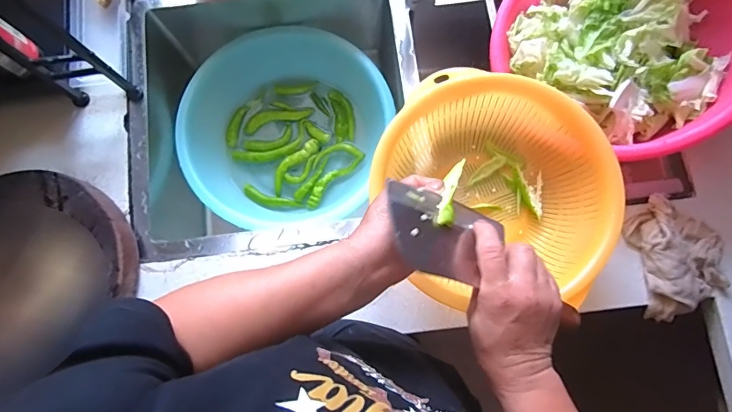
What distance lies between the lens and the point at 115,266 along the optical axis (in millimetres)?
512

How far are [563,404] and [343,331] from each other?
215 millimetres

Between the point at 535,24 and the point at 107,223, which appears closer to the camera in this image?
the point at 107,223

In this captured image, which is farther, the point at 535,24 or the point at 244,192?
the point at 244,192

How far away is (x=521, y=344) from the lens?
34.9 centimetres

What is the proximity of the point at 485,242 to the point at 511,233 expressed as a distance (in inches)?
7.86

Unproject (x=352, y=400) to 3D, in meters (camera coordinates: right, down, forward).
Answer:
(-0.009, 0.125, 0.272)

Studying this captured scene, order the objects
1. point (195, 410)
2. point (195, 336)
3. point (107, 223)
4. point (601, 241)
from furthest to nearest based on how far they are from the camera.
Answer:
point (107, 223)
point (601, 241)
point (195, 336)
point (195, 410)

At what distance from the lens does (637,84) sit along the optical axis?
0.55 m

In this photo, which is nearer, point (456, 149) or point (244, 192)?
point (456, 149)

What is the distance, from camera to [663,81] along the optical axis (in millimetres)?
535

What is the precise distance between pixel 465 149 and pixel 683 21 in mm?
318

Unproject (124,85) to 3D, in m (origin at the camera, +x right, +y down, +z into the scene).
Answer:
(-0.334, -0.167, 0.584)

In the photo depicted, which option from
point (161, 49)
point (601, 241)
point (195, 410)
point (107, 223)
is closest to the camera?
point (195, 410)

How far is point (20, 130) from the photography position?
59.8 centimetres

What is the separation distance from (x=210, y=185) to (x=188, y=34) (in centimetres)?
30.4

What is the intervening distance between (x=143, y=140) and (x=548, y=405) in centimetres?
58.1

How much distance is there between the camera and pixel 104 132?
0.59m

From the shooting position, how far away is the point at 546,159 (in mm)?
557

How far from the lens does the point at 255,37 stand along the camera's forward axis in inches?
27.53

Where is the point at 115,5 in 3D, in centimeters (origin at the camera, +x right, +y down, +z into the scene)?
(-35.7, -28.6, 60.3)

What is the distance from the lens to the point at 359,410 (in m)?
0.27

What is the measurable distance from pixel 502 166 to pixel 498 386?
29.6cm
